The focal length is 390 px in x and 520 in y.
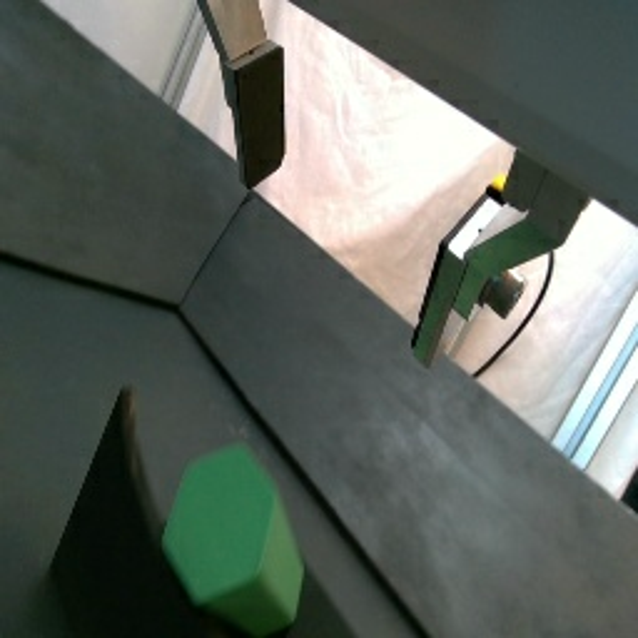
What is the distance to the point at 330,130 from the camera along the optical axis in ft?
2.276

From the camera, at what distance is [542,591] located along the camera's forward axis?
12.42 inches

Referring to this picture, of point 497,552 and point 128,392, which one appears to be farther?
point 497,552

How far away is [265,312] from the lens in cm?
48.6

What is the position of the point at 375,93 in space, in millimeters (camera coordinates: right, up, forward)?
(109, 294, 665)

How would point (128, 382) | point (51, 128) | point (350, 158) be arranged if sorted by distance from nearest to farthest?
point (128, 382)
point (51, 128)
point (350, 158)

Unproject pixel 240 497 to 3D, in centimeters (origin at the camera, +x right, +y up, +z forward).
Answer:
(-2.5, -4.7, 13.9)

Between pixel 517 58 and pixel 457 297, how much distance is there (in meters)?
0.057

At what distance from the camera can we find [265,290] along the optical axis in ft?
1.669

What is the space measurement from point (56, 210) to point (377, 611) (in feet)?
1.306

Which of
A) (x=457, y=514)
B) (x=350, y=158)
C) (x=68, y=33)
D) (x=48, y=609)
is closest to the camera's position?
(x=48, y=609)

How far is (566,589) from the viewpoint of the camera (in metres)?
0.317

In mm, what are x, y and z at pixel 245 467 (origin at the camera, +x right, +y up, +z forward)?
(-24, -40, 144)

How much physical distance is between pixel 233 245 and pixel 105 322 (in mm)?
221

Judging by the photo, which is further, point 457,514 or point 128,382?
point 457,514

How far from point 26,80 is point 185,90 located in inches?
22.94

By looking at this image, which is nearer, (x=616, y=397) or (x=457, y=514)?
(x=457, y=514)

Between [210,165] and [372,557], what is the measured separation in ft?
1.468

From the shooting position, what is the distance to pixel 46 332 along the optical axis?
0.305 m

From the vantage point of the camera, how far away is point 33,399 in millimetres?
246

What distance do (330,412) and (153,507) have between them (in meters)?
0.267

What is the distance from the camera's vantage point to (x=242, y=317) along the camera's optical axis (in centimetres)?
48.2

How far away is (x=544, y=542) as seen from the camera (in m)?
0.336
